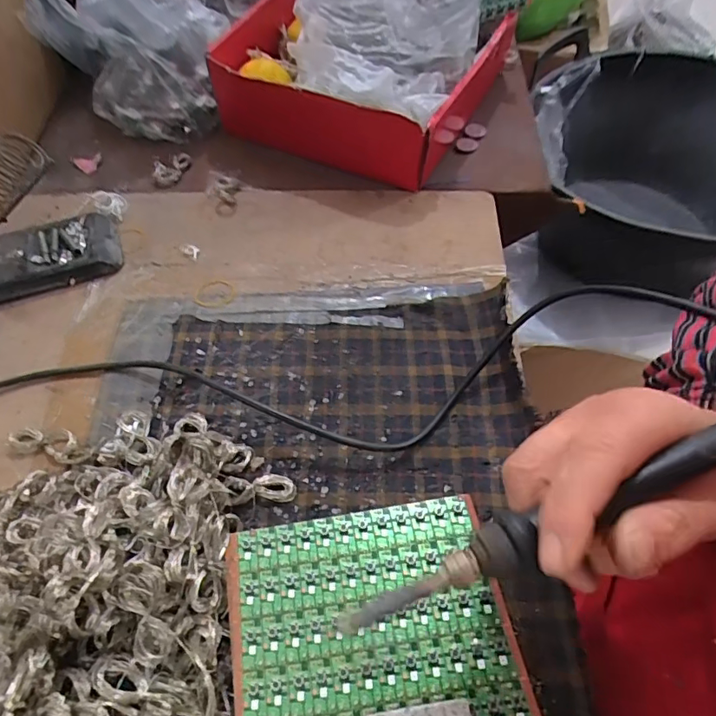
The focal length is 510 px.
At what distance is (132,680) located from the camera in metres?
0.234

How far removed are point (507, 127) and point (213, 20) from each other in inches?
11.22

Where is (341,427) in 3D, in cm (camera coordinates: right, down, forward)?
(-1.0, 4.5, 32.8)

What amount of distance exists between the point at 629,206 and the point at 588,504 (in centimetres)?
78.8

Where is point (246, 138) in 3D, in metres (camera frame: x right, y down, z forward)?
(-0.107, -0.209, 0.496)

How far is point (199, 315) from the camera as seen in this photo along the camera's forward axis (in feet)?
1.240

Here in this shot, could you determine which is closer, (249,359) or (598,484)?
(598,484)

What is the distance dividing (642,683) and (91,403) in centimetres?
37.2

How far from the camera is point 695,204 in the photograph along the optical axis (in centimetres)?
80.5

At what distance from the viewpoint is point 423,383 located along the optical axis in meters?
0.344

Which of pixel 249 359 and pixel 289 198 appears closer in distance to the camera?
pixel 249 359

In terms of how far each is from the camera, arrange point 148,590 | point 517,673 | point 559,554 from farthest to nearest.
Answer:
point 148,590, point 517,673, point 559,554

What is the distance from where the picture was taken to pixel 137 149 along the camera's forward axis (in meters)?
0.500

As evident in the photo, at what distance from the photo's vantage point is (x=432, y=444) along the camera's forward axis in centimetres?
32.0

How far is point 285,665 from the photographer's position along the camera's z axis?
221 mm

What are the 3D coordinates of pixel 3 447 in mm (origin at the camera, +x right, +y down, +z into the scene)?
(-231, 59, 322)

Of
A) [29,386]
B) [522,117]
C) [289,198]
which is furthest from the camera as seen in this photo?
[522,117]

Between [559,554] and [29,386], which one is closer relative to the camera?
[559,554]

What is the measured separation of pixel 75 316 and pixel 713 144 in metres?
0.871

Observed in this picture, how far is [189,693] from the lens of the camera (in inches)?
9.20

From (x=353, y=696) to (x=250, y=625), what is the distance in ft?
0.182

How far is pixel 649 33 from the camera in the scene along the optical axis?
150.7cm

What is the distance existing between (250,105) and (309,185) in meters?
0.081
